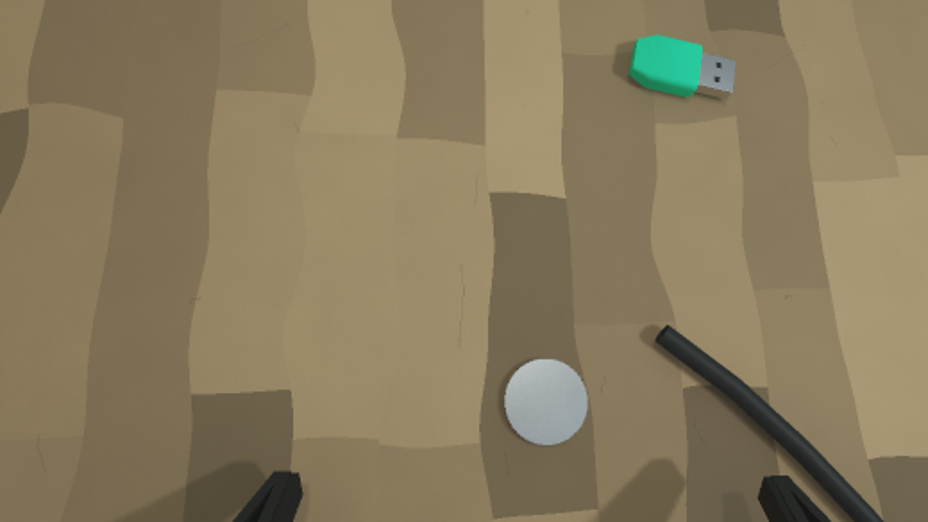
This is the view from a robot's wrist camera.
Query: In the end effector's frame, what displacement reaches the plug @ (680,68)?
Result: 49mm right, 82mm up, 89mm forward
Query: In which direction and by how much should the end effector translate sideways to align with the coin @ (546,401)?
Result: 5mm right
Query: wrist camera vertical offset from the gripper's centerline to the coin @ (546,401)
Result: 5mm up
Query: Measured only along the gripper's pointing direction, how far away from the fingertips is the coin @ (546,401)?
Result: 24mm
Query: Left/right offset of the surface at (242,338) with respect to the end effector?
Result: 76mm left
